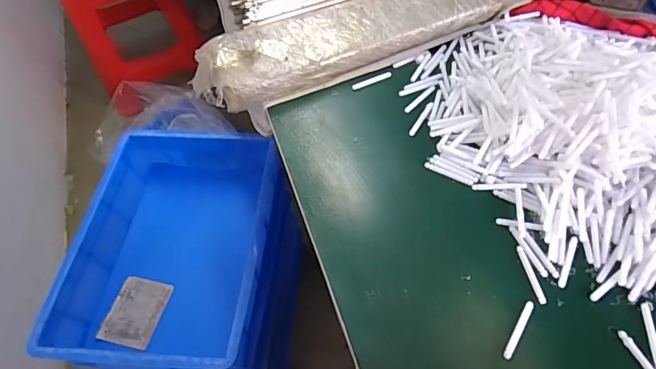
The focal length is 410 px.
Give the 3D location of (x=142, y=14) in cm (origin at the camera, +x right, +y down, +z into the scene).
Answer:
(-58.0, -53.5, 129.3)

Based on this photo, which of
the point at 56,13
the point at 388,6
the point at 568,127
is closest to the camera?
the point at 568,127

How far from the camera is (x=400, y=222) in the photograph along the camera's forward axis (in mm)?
450

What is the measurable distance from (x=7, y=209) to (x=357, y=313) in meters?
1.193

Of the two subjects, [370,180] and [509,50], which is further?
[509,50]

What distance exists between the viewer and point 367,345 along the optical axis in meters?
0.384

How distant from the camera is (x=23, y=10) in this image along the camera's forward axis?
1310 mm

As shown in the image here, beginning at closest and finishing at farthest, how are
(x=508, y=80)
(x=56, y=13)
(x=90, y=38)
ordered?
(x=508, y=80)
(x=90, y=38)
(x=56, y=13)

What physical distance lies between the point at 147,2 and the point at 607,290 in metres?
1.389

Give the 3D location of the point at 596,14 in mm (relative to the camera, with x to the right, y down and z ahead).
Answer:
(389, -245, 556)

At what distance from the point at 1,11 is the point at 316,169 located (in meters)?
1.280

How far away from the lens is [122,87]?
4.342 ft

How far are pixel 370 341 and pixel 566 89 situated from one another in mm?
373

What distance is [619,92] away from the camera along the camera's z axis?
1.441 ft

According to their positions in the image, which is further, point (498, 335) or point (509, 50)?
point (509, 50)

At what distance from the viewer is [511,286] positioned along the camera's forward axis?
398mm

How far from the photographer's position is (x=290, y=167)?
0.492 metres

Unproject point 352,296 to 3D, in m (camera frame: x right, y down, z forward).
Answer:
(0.026, 0.110, 0.407)

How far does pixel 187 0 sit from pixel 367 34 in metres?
0.968

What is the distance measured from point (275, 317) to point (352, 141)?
514mm

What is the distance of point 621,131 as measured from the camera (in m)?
0.423

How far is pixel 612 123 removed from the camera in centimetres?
42.4

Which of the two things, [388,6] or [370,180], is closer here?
[370,180]
